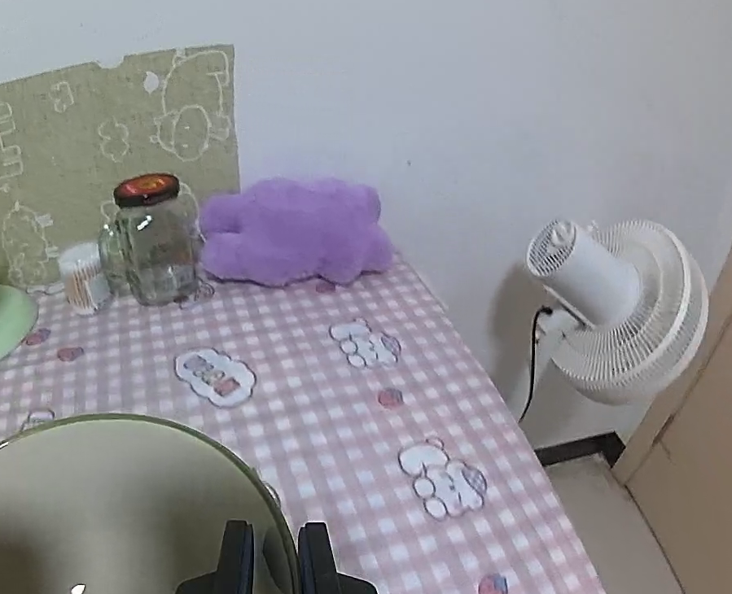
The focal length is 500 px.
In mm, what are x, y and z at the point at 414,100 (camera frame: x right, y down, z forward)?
(72, -260, 626)

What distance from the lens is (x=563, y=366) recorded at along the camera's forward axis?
71.2 cm

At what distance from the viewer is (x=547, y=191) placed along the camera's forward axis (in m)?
0.77

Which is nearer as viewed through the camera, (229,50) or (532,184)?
(229,50)

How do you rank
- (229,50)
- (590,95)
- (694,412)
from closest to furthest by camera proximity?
(229,50) < (590,95) < (694,412)

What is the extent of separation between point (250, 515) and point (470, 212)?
688 mm

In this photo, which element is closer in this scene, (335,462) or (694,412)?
(335,462)

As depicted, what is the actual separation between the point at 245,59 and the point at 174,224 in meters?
0.22

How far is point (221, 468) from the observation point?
0.12 m

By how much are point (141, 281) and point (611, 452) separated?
1.37 metres

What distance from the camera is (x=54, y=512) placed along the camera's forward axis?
0.12 meters

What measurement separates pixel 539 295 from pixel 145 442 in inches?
33.83

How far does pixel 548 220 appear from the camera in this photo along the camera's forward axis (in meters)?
0.81

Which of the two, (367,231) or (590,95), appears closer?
(367,231)

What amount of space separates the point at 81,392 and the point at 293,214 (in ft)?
0.99

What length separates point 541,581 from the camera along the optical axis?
314 mm

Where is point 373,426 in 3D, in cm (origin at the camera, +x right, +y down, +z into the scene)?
(0.7, 11.1, 42.4)

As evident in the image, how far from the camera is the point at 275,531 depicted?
10.9 centimetres

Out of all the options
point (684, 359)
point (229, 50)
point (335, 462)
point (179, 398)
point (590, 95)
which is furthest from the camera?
point (590, 95)

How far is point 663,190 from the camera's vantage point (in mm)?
850

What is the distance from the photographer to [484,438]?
16.82 inches

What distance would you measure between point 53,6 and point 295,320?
1.509 ft

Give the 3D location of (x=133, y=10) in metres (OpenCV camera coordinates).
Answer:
(-0.230, -0.336, 0.452)
